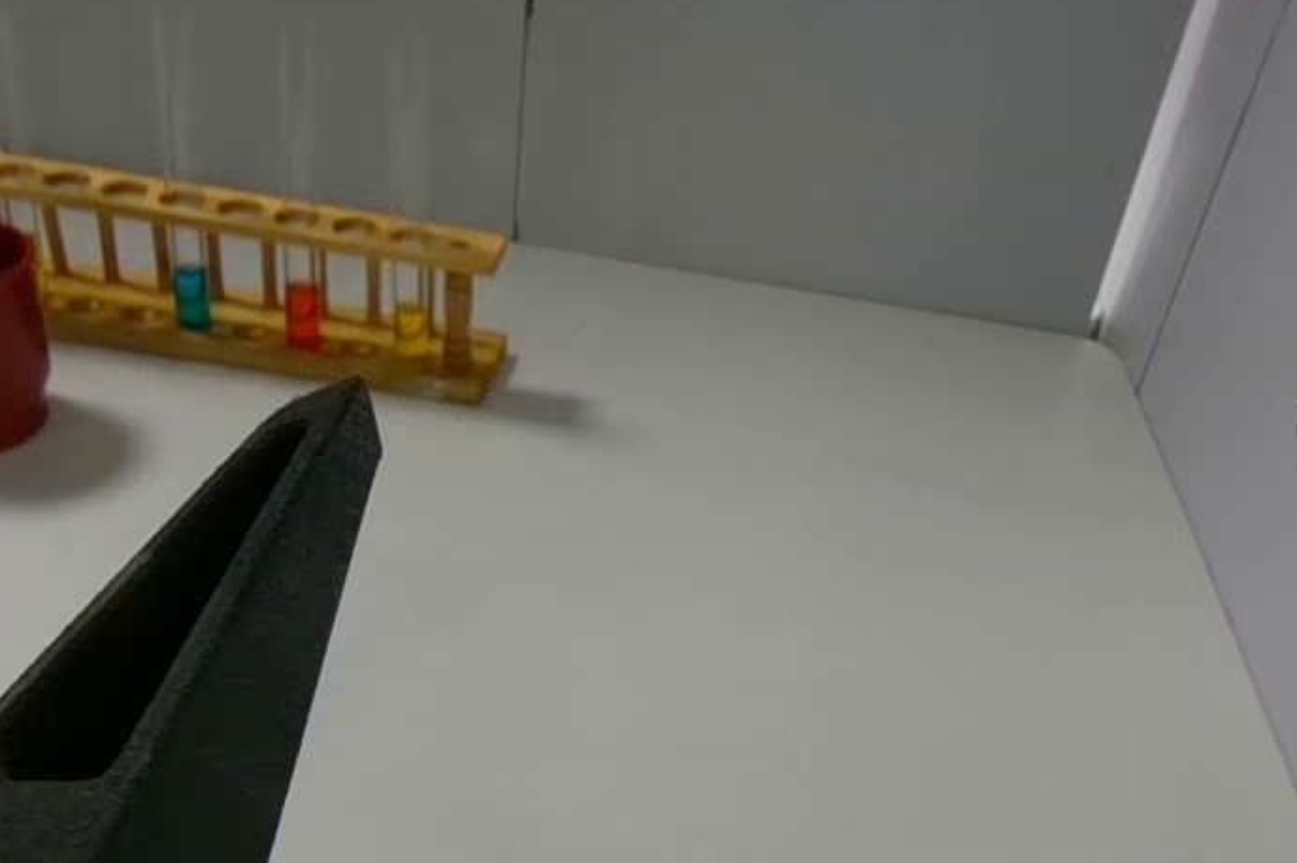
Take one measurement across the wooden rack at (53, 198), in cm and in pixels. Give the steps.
Physical size: about 9.3 cm
Edge pixels: (74, 339), (101, 168)
Size in pixels = sqrt((101 - 74)^2 + (339 - 168)^2) = 173 px
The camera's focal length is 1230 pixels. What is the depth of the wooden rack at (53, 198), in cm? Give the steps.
Depth = focal length * physical size / size in pixels = 1230 * 9.3 / 173 = 66.1 cm
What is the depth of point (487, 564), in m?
0.555
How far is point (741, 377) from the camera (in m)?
0.735
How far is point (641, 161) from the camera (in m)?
0.807
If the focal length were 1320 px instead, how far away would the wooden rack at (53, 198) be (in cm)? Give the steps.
Depth = focal length * physical size / size in pixels = 1320 * 9.3 / 173 = 71.0 cm
